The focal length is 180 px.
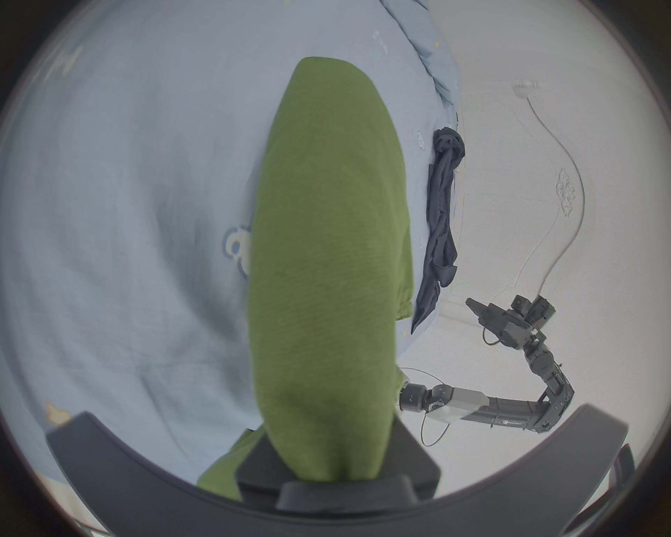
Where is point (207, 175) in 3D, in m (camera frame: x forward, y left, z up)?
(0.094, 0.083, 0.061)

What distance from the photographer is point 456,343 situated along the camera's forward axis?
0.732 meters

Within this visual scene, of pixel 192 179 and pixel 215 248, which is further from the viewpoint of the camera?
pixel 215 248

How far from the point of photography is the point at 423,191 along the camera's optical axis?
1.281 ft

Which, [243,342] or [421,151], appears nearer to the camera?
[243,342]

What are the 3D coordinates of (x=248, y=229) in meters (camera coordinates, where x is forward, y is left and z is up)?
(0.125, 0.064, 0.030)

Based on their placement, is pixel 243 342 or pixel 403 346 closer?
pixel 243 342

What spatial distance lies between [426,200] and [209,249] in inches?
18.71

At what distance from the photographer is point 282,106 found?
0.362ft

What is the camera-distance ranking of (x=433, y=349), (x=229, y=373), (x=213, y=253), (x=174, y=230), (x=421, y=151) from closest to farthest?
(x=174, y=230), (x=213, y=253), (x=229, y=373), (x=421, y=151), (x=433, y=349)

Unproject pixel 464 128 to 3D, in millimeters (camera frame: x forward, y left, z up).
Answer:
(690, -702, 764)

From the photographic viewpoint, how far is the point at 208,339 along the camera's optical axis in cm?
11.4

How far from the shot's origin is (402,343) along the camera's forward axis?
480 mm

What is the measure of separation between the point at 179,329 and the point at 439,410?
551 mm

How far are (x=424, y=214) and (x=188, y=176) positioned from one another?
18.21 inches

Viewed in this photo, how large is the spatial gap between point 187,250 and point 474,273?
942 millimetres

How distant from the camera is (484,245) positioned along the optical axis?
668 mm

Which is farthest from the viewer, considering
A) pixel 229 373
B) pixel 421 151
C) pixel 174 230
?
pixel 421 151

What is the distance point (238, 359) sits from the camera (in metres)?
0.135

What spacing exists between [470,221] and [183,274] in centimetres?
98.2

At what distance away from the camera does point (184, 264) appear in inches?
3.79

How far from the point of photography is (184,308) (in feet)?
0.325

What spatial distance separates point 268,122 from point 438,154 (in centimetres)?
51.5
